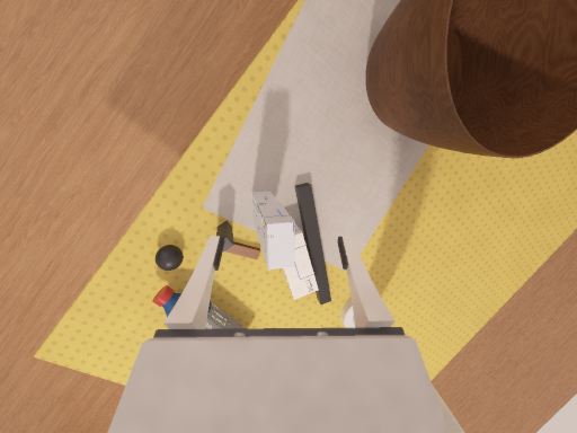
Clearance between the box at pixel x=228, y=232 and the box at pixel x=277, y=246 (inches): 1.4 inches
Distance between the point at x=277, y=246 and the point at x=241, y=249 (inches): 6.6 inches
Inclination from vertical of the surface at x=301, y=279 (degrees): 90 deg
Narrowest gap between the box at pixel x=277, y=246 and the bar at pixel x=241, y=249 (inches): 1.6 inches
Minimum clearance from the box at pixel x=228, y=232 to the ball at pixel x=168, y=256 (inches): 2.5 inches
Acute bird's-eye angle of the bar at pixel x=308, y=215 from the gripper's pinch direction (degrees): 77 deg
